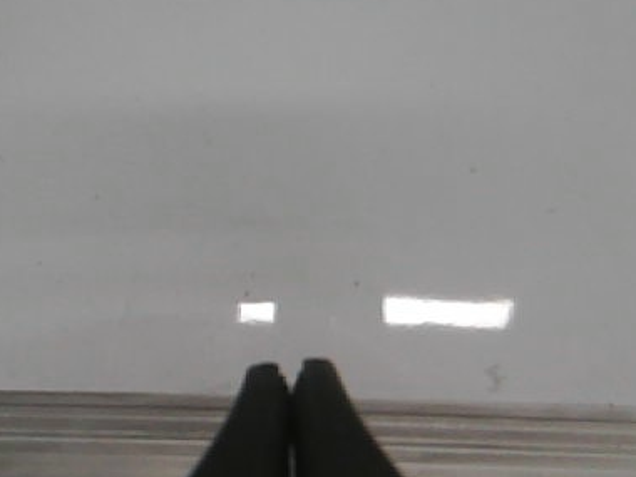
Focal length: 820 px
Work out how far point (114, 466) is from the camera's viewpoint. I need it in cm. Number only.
16.5
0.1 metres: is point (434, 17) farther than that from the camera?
Yes
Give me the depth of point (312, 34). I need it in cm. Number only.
17.2
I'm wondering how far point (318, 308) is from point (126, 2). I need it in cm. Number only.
7.7
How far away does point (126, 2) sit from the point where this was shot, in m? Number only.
0.172
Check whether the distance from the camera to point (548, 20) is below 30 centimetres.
Yes
